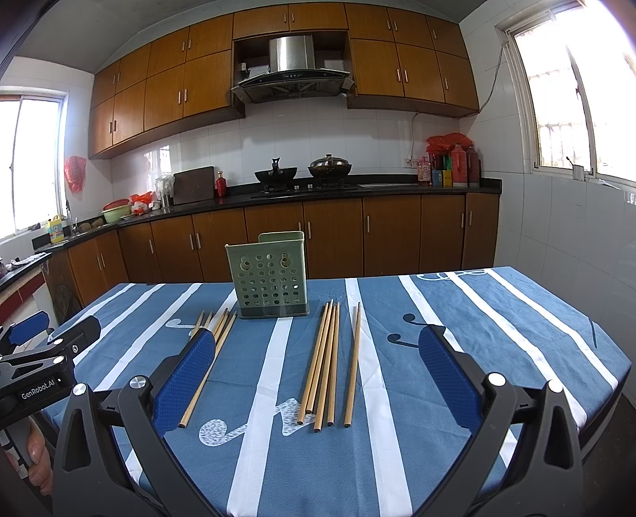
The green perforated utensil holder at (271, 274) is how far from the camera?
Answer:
0.412 m
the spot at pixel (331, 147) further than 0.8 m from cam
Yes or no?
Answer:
yes
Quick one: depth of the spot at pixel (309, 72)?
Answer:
1.334 m
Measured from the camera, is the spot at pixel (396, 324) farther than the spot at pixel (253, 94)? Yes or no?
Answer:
no
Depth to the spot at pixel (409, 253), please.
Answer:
1.645 m
